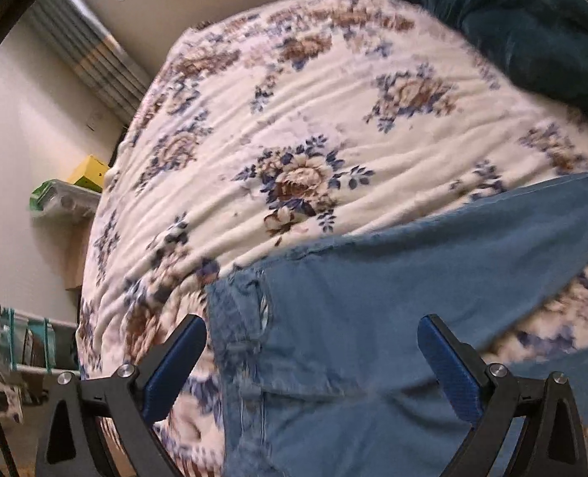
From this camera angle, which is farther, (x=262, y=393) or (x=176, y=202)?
(x=176, y=202)

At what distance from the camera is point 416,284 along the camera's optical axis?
11.63 inches

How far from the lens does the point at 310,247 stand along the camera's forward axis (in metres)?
0.35

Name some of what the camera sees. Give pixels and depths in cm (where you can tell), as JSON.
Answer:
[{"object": "floral bedspread", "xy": [310, 103], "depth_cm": 41.7}, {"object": "yellow box", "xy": [88, 171]}]

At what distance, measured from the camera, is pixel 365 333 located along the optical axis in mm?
294

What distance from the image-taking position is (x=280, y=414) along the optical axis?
281 mm

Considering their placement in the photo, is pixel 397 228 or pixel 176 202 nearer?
pixel 397 228

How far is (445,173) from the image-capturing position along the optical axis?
0.32m

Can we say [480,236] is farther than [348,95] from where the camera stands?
No

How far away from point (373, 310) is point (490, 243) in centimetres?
19.2

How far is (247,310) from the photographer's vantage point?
0.35 m

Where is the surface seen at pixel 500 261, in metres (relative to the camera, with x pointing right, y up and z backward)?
(0.282, -0.031, -0.265)

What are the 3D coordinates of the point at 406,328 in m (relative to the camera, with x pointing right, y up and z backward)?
(0.140, -0.113, -0.283)

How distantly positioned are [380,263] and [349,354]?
12.4 cm

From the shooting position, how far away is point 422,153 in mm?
342

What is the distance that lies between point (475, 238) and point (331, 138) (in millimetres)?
267

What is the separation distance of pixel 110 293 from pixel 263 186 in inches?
16.21

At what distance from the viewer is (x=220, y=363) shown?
33.3 cm
